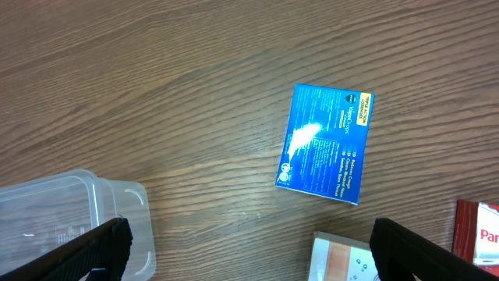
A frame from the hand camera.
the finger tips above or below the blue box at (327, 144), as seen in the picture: Below.
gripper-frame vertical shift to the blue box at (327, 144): 0.04 meters down.
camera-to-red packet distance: 0.22 meters.
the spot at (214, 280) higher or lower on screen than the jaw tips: Lower.
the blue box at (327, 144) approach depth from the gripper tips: 0.16 meters.
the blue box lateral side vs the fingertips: Right.
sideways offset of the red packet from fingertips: 0.20 meters to the right.
